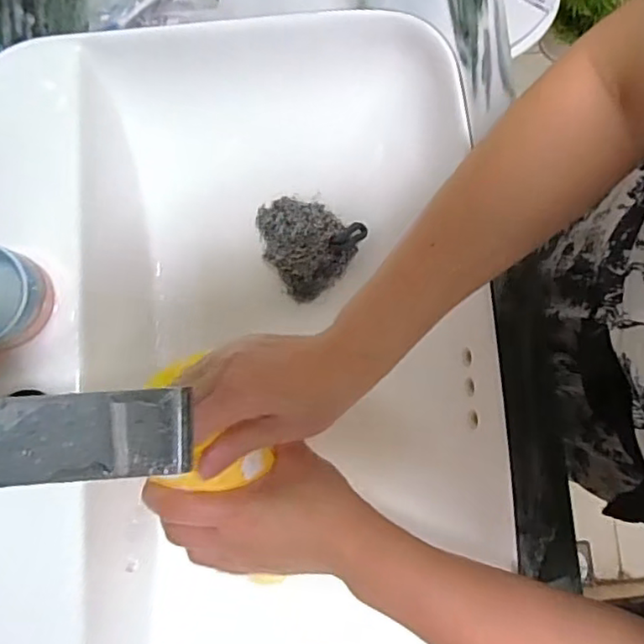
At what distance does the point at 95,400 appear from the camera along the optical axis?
0.310 metres

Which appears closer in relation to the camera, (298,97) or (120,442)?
(120,442)

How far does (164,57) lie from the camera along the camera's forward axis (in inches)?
19.22

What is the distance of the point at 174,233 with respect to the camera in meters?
0.539

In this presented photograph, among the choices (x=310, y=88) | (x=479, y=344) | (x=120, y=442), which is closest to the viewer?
(x=120, y=442)

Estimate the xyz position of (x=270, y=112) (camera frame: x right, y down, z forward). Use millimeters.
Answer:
(-44, -183, 516)

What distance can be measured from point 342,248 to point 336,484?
208 millimetres

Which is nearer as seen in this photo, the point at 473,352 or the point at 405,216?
the point at 473,352

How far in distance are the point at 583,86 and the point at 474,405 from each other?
0.252 meters

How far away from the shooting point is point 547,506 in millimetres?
484

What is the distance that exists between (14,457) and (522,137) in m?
0.301

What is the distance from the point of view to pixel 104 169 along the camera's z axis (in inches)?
20.37

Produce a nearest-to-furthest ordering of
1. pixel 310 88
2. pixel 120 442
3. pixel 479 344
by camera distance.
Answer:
pixel 120 442
pixel 479 344
pixel 310 88

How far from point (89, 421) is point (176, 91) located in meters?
0.309

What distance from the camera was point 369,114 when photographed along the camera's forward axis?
0.511m

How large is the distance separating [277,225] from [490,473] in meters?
0.267

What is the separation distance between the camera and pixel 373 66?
486 mm

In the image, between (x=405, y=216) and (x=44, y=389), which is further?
(x=405, y=216)

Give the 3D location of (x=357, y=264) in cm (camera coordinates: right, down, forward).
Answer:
(3.3, -5.4, 54.4)

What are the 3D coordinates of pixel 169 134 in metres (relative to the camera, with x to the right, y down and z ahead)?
(-0.129, -0.161, 0.519)

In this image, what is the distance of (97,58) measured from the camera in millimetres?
484

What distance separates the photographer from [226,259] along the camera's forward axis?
54.9 cm

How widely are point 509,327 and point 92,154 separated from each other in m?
0.379
